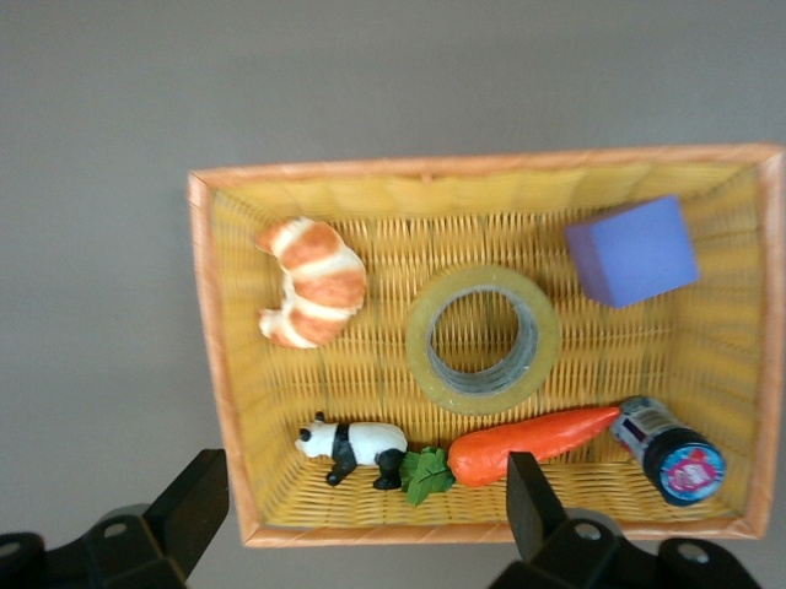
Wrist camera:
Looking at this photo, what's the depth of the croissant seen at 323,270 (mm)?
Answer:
341
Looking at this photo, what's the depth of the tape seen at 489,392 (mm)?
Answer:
357
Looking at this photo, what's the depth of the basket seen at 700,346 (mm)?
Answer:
372
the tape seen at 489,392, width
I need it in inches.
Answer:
4
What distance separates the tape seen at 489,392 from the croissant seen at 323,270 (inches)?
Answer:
6
